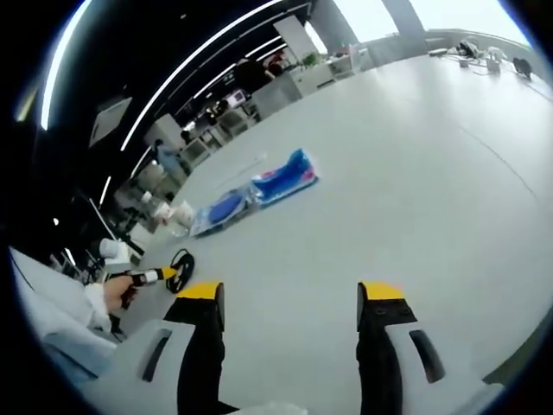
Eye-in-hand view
viewer distance to the packet near (258, 188) ... 0.376 m
3D dist the packet near (258, 188) to the surface at (316, 54) ... 3.686 m
the surface at (267, 145)/the surface at (344, 287) closer to camera ... The surface at (344, 287)
the surface at (259, 94) depth from viewpoint ... 1.465 m
distance the surface at (259, 94) to the surface at (267, 145) ... 1.181 m
distance camera to the surface at (443, 201) ... 0.158 m
the surface at (316, 54) vs the surface at (384, 60) closest ... The surface at (384, 60)
